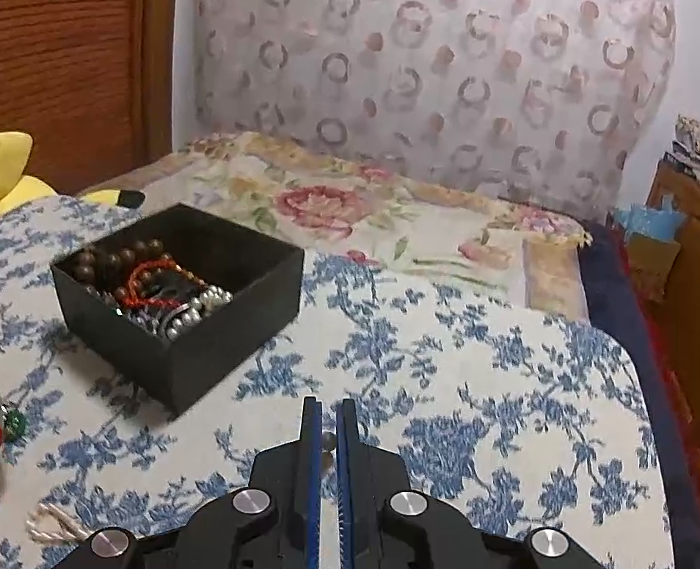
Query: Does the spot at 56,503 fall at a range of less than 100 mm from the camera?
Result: no
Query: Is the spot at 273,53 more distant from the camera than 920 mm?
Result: yes
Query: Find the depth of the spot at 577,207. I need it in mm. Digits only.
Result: 1978
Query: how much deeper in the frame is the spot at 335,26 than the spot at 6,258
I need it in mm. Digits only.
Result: 1519
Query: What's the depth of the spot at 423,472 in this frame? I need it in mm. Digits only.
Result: 232
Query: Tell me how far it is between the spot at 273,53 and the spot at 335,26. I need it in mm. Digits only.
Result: 341
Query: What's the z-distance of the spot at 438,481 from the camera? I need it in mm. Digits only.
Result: 228
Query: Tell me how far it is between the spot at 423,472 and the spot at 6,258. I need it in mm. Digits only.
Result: 419
